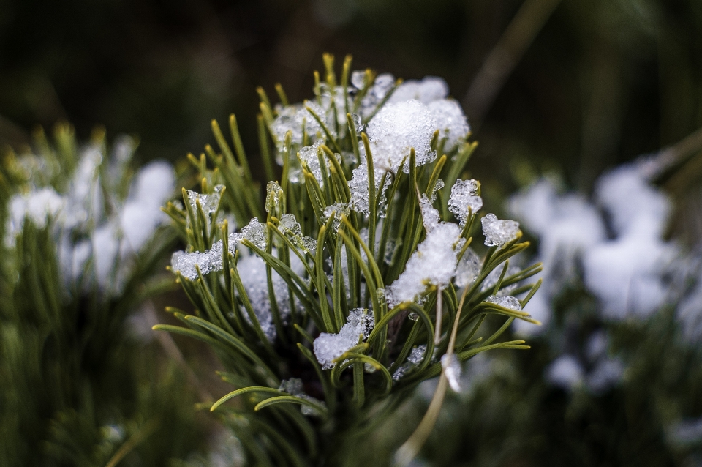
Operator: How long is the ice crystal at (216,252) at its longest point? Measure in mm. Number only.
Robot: 21
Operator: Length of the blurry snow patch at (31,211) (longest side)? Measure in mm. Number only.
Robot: 18
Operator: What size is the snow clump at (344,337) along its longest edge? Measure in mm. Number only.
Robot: 15
